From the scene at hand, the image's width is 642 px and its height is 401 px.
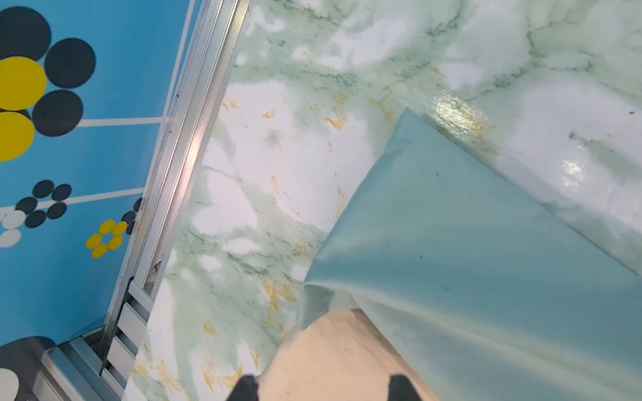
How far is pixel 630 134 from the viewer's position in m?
0.144

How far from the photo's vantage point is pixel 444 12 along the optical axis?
16.4 centimetres

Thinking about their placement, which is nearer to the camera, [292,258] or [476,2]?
[476,2]

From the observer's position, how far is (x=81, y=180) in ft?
0.873

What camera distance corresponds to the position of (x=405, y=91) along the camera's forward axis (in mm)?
175

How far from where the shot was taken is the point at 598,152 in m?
0.148

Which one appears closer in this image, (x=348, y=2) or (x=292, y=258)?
(x=348, y=2)

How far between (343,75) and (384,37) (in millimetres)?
24

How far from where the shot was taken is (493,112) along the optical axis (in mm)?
161

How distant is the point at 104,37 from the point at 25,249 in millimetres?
134

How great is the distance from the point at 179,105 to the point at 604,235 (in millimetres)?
255

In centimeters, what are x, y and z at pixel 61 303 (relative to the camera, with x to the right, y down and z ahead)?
(-18.9, 6.9, 29.7)

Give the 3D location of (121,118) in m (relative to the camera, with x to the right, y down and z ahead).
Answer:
(-0.135, -0.053, 0.268)

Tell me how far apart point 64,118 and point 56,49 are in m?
0.040

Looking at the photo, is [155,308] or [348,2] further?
[155,308]

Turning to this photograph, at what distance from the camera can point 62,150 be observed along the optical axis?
0.245 m

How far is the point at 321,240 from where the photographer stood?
0.658 ft

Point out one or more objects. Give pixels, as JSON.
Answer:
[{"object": "mint sleeve", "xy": [531, 304]}]
